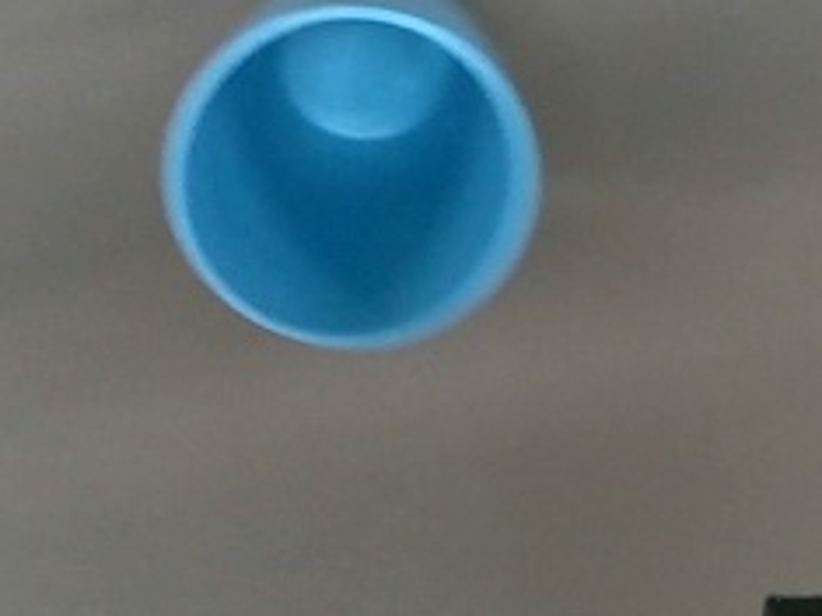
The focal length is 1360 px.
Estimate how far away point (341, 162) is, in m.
0.388
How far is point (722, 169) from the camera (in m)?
0.411
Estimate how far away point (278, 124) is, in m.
0.383
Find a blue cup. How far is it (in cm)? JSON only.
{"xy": [351, 159], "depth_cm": 39.0}
